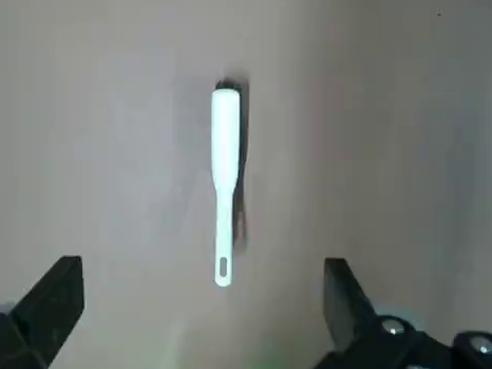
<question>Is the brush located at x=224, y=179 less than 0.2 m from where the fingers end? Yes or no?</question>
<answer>No.</answer>
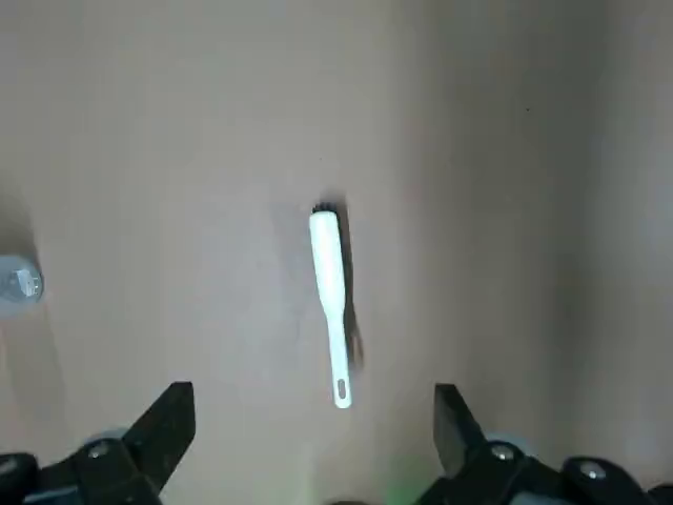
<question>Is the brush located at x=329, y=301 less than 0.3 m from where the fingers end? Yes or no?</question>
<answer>No.</answer>
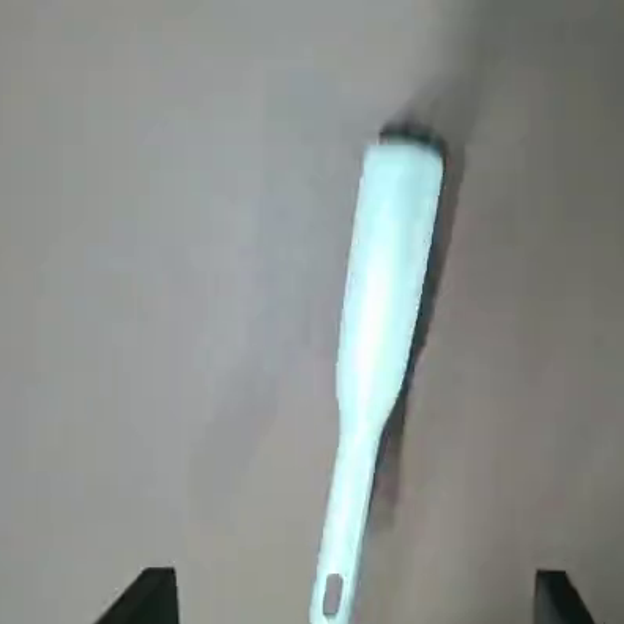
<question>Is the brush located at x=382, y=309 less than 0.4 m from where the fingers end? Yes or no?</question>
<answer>Yes.</answer>
